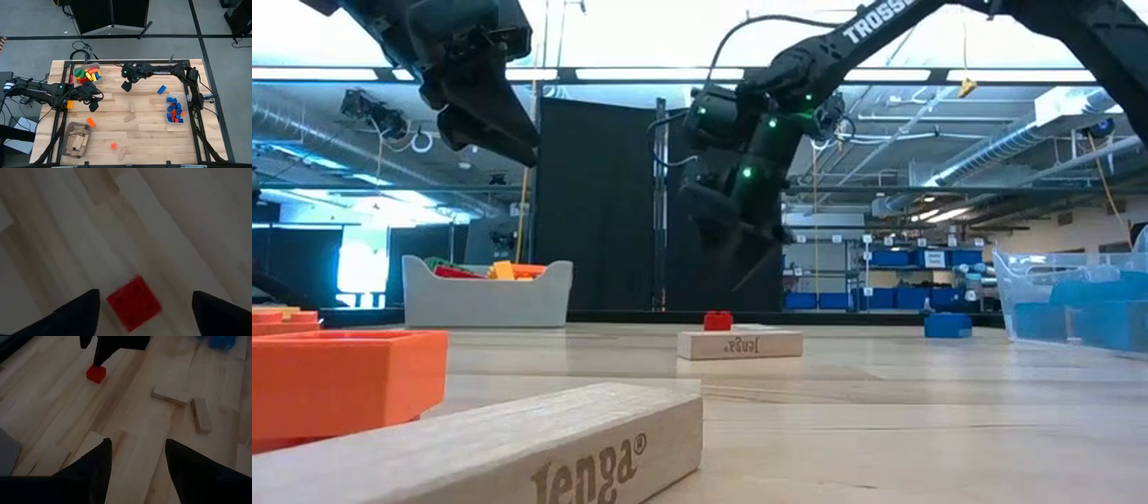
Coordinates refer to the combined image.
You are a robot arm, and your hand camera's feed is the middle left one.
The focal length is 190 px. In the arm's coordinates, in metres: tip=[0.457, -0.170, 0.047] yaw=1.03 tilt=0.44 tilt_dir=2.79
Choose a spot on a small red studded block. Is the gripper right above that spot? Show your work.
Small red studded block: pixel (133, 302)
Where the gripper would land: (148, 292)
Error right in the image ~ -0.011 m
Error up in the image ~ -0.008 m
Image right, in the arm's axes = (cos(yaw), sin(yaw)) = (cos(1.03), sin(1.03)) = (0.515, 0.857)
Image up, in the arm's axes = (-sin(yaw), cos(yaw)) = (-0.857, 0.515)
Move = error right * image right + error up * image up = -0.011 * (0.515, 0.857) + (-0.008) * (-0.857, 0.515) = (0.001, -0.014) m
Target = tip + move = (0.457, -0.170) + (0.001, -0.014) = (0.458, -0.184) m
Distance to move = sqrt(0.001**2 + (-0.014)**2) = 0.014 m
Lined up (within 0.02 m)? 0.014 < 0.02, so yes
